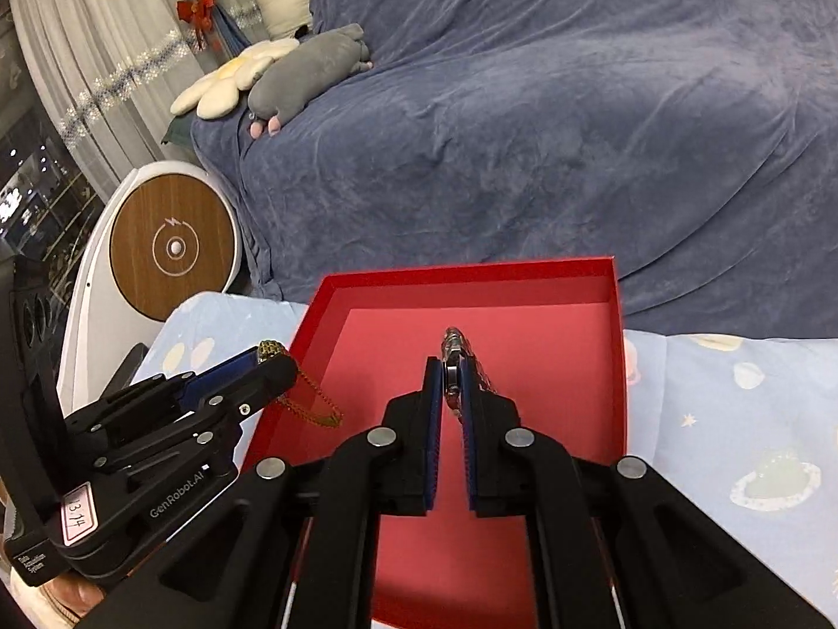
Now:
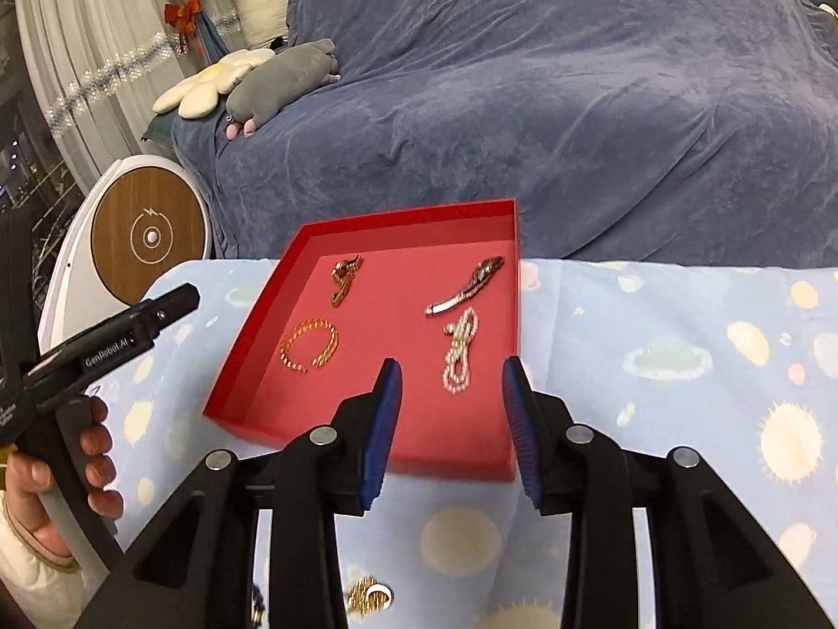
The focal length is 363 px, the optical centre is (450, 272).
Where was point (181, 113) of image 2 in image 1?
[200, 113]
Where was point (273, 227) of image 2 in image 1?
[306, 231]
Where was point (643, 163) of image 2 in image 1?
[721, 168]
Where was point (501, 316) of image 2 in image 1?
[590, 423]
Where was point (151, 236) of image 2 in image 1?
[175, 247]
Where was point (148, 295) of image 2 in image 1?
[164, 330]
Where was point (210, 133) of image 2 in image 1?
[233, 133]
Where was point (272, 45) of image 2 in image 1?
[297, 34]
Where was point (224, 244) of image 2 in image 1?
[255, 248]
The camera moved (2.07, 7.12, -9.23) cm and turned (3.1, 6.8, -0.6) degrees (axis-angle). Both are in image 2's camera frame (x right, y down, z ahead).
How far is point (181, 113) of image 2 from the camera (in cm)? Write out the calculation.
In image 1: (200, 113)
Lens distortion: too large to triangulate
Depth by eye ≈ 89.0 cm
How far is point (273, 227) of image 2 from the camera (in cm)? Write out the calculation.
In image 1: (306, 231)
Lens distortion: too large to triangulate
Depth by eye ≈ 102.1 cm
